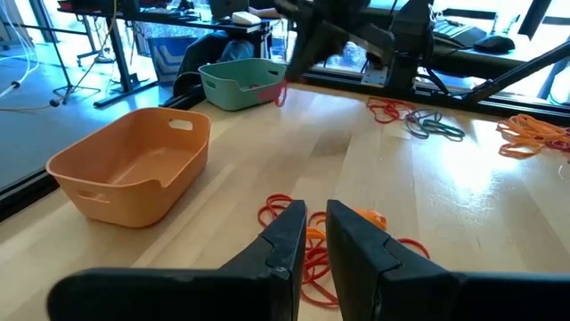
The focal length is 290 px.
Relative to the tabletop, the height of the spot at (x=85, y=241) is 0cm.
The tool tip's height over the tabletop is 13cm.
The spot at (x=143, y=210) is 3cm above the tabletop.
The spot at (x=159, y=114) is 5cm above the tabletop.
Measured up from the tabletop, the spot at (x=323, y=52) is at 13cm.
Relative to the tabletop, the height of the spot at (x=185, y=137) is 3cm.
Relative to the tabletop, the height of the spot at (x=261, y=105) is 0cm.
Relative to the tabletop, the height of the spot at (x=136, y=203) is 4cm.
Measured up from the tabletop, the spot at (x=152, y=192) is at 4cm.
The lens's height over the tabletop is 21cm.
